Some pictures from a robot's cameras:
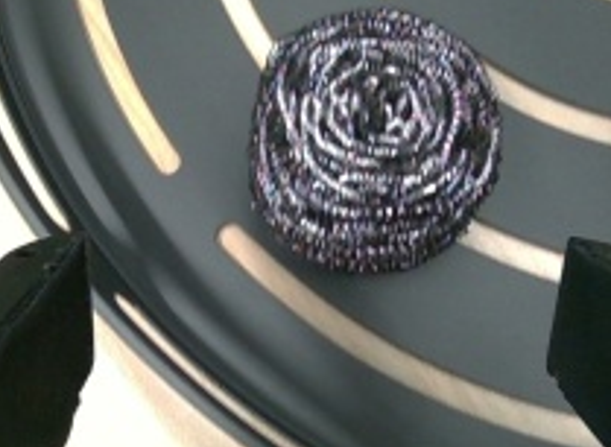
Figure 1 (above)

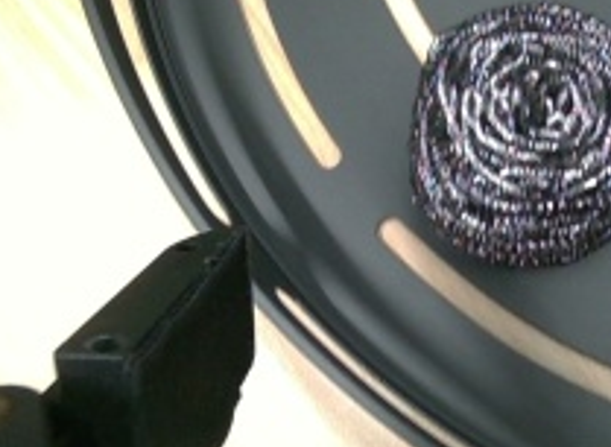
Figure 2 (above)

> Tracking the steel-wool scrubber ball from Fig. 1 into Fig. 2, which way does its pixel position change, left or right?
Right
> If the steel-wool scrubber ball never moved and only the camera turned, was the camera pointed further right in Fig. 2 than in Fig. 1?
No
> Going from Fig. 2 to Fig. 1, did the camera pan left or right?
Right
